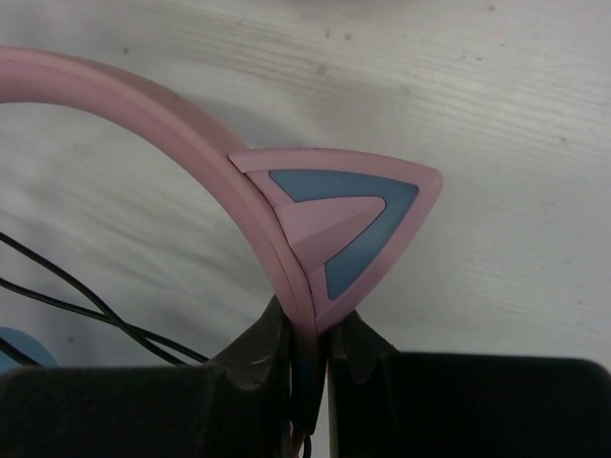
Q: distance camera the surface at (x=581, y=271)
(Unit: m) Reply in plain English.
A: The scene depth at the surface at (x=581, y=271) is 0.160 metres.
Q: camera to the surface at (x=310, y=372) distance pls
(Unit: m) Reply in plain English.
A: The scene depth at the surface at (x=310, y=372) is 0.106 metres.
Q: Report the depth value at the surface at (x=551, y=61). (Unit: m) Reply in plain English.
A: Measured from the camera, the surface at (x=551, y=61) is 0.143 metres away.
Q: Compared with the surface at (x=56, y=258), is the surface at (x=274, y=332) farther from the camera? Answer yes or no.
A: No.
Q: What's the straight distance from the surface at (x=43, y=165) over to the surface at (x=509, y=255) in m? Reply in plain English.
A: The vector from the surface at (x=43, y=165) to the surface at (x=509, y=255) has a length of 0.217 metres.
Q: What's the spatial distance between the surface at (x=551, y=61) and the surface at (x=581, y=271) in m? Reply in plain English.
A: distance from the surface at (x=551, y=61) to the surface at (x=581, y=271) is roughly 0.084 metres
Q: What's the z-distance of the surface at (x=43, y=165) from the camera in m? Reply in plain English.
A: The distance between the lens and the surface at (x=43, y=165) is 0.191 metres.
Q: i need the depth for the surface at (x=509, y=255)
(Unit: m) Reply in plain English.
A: From the viewpoint of this photo, the surface at (x=509, y=255) is 0.164 metres away.
